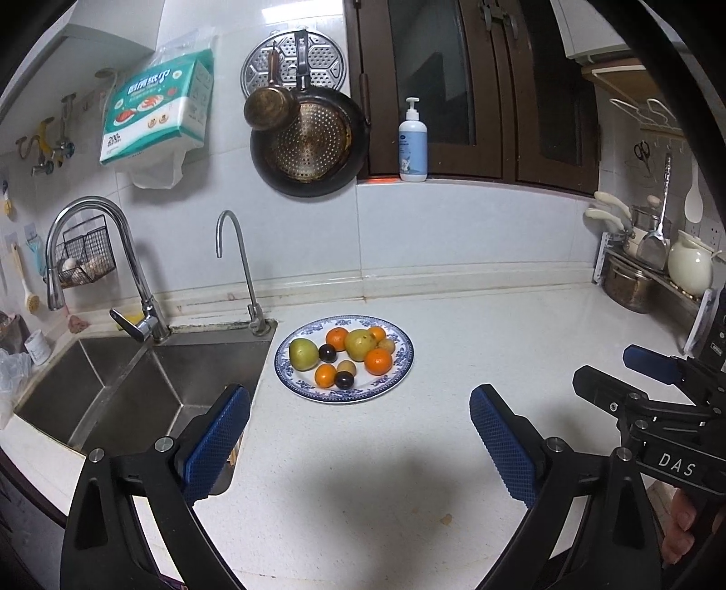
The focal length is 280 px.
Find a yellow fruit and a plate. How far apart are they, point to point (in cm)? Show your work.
Yellow fruit: pixel (359, 343), depth ≈ 40.7 cm
Plate: pixel (369, 385), depth ≈ 37.3 cm
Offset across the image ≈ 5.7 cm
Depth offset = 40.7 - 37.3 = 3.4 cm
Distance = √(offset across the image² + depth offset²) = √(5.7² + 3.4²) = 6.6 cm
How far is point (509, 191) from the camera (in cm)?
52.8
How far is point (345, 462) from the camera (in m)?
0.276
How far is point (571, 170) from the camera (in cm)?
55.3
